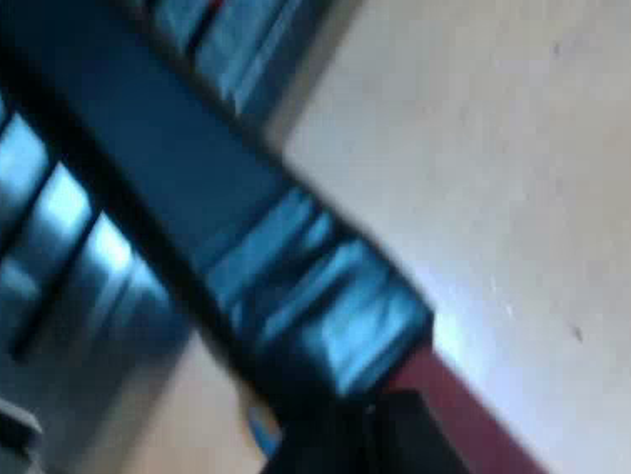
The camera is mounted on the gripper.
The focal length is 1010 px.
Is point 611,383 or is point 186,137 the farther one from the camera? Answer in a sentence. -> Between point 186,137 and point 611,383, the one that lies farther from the camera is point 611,383.
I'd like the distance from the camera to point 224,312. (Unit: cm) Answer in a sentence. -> Seen from the camera, point 224,312 lies at a depth of 12 centimetres.
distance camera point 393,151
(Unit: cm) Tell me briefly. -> The scene depth at point 393,151 is 33 centimetres.
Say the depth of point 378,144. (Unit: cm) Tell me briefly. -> The camera sees point 378,144 at a depth of 33 centimetres.
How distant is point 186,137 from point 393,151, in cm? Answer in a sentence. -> Measured point to point, point 393,151 and point 186,137 are 21 centimetres apart.
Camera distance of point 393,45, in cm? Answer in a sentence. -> From where the picture was taken, point 393,45 is about 33 centimetres away.
